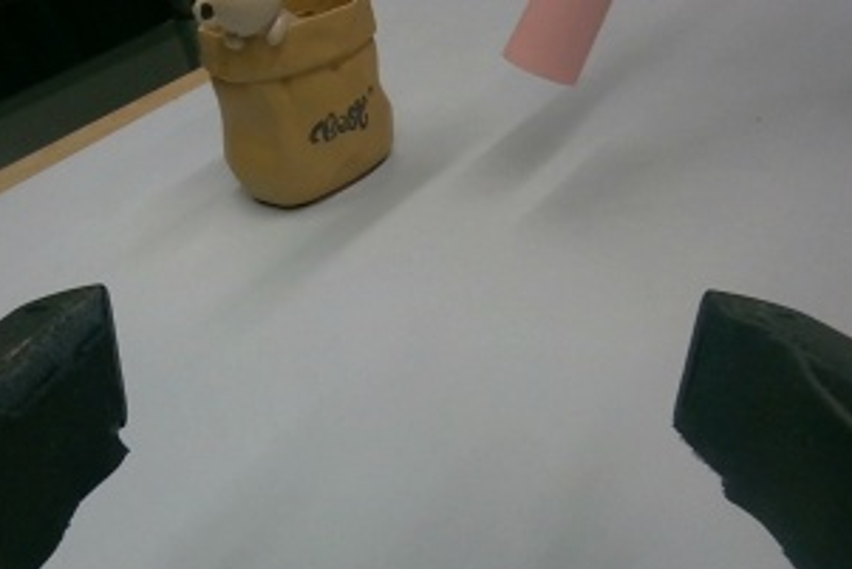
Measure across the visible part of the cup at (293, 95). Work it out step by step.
True size ≈ 7.5 cm
Edge pixels: (220, 109), (381, 80)
Apparent size = √((381 − 220)² + (109 − 80)²) = 164 px
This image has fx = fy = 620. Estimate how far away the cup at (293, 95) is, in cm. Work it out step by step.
Distance from the camera = focal length × true size ÷ apparent size = 620 × 7.5 ÷ 164 = 28.4 cm
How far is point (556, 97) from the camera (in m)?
0.33
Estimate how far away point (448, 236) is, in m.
0.25
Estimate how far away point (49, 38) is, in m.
1.59
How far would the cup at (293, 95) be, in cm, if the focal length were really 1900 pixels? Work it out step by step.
Distance from the camera = focal length × true size ÷ apparent size = 1900 × 7.5 ÷ 164 = 86.9 cm
